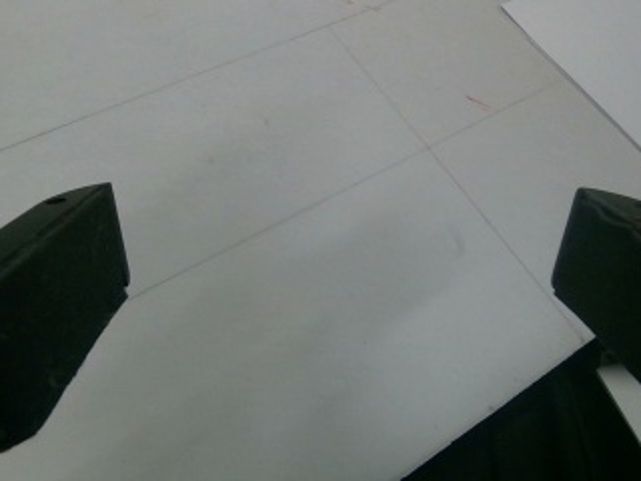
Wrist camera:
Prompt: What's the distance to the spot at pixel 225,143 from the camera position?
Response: approximately 20.1 cm

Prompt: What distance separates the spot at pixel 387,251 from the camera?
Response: approximately 18.6 cm

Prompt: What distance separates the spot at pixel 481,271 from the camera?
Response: approximately 18.6 cm

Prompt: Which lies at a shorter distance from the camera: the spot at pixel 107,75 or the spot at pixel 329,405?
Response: the spot at pixel 329,405

